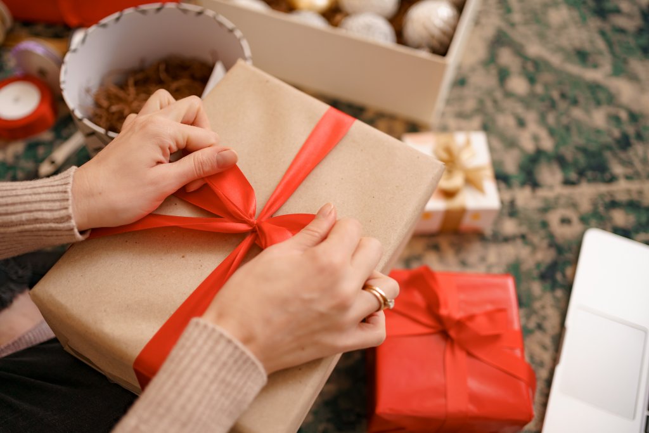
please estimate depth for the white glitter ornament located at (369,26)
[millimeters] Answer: 743 millimeters
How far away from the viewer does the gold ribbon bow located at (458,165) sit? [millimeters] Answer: 710 millimeters
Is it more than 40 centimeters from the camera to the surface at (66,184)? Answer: Yes
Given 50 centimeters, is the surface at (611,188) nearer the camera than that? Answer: No
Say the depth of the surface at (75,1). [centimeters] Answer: 77.0 centimeters
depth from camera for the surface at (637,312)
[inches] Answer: 26.6 inches
